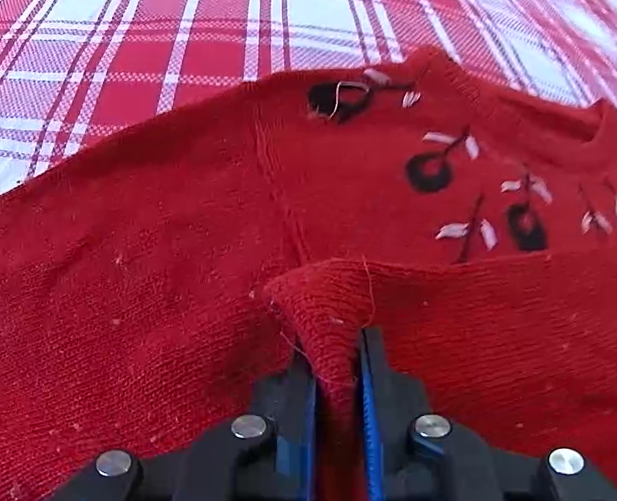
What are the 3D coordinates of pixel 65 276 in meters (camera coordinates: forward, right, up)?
(0.138, -0.086, -0.010)

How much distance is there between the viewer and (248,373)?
0.129 meters

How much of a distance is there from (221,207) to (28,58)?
172mm

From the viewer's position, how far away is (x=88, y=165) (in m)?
0.162

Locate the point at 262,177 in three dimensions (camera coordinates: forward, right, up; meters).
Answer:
(0.170, -0.018, 0.028)

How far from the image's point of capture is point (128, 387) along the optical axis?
12.0cm

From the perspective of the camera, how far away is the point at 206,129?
0.176 metres

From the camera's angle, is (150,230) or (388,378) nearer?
(388,378)

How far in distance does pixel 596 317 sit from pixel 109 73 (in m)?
0.262

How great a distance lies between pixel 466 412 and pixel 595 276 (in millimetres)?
100

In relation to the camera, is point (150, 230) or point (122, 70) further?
point (122, 70)

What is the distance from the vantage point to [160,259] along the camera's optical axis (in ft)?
0.480

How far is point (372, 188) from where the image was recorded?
0.175m

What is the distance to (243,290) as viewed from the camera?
0.142m

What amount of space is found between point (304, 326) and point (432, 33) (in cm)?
23.9

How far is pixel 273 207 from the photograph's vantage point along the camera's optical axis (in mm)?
162

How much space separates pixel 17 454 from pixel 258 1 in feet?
0.904

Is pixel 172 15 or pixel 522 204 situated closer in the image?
pixel 522 204

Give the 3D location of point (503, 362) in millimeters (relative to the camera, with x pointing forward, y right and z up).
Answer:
(131, 63, -38)

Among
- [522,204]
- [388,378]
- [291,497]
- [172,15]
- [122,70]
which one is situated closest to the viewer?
[291,497]

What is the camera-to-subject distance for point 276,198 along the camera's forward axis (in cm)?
16.5

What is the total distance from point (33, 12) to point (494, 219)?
31.9cm

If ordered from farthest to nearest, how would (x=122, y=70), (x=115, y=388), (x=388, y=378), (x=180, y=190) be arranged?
(x=122, y=70) → (x=180, y=190) → (x=115, y=388) → (x=388, y=378)
